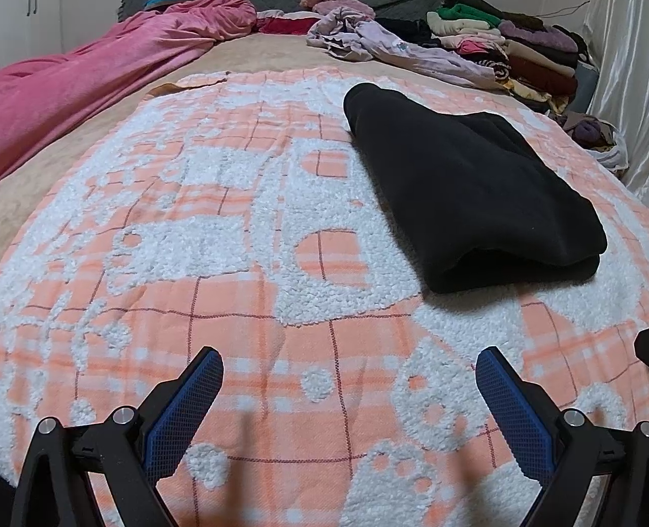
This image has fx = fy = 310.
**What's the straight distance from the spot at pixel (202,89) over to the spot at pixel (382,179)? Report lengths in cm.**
43.1cm

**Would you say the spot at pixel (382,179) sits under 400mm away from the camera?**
yep

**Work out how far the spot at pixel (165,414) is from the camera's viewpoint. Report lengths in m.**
0.071m

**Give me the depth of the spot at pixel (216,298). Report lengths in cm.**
17.5cm

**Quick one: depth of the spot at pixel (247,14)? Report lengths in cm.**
117.4cm

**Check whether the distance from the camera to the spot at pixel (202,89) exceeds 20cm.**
yep

